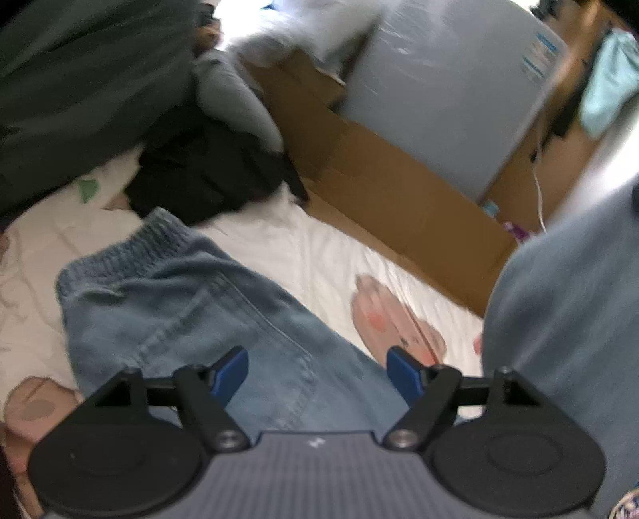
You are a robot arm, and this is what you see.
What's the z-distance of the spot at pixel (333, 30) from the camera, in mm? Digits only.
502
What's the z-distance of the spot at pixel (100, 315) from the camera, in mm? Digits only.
218
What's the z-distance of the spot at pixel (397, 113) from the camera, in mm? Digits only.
551
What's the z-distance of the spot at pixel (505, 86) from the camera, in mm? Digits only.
411
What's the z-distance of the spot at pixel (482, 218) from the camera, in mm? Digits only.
608
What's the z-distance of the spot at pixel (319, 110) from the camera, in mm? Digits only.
656
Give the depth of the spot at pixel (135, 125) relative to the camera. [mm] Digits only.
397
